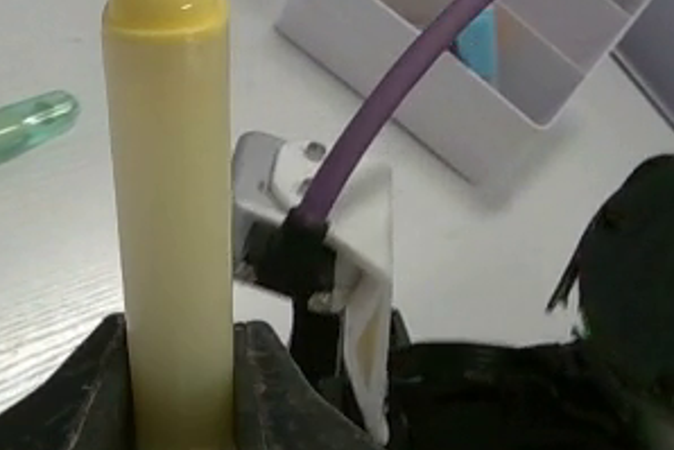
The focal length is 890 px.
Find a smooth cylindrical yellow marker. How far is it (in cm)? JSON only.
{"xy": [168, 193], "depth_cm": 10.2}
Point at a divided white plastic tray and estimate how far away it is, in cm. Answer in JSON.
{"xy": [399, 23], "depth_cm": 55.4}
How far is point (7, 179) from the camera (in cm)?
47.5
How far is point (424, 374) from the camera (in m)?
0.26
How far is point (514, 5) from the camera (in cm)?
59.3
